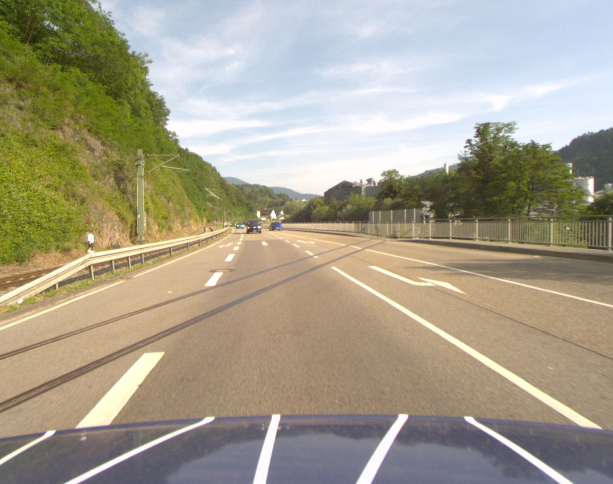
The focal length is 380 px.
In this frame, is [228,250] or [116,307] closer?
[116,307]

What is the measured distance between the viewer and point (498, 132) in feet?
215

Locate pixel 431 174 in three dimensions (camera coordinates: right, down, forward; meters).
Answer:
(23.61, -13.15, 73.73)

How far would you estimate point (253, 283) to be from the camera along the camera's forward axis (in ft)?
34.3

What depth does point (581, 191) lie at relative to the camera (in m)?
55.2

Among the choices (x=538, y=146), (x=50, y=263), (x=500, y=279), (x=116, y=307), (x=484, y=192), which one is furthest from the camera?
(x=484, y=192)

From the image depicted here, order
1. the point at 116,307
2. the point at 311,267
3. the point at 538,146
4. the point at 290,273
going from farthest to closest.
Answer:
1. the point at 538,146
2. the point at 311,267
3. the point at 290,273
4. the point at 116,307

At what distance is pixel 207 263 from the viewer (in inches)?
613

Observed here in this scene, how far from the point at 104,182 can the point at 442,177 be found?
5741cm

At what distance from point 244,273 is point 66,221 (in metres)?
14.4

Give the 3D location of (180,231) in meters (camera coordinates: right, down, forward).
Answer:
(-17.04, -1.50, 48.87)

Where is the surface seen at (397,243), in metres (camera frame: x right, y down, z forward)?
(4.97, 0.06, 21.51)

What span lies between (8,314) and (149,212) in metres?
28.1

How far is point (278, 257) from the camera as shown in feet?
55.1

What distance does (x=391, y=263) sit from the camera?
13354 mm

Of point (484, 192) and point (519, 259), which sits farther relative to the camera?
point (484, 192)

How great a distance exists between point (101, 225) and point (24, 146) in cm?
651

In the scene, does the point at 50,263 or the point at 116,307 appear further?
the point at 50,263

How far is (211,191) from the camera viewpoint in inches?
2620

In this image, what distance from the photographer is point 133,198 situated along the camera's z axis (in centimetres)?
3133

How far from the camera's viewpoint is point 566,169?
178ft

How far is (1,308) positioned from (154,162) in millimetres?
47758

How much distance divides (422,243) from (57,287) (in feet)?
57.1
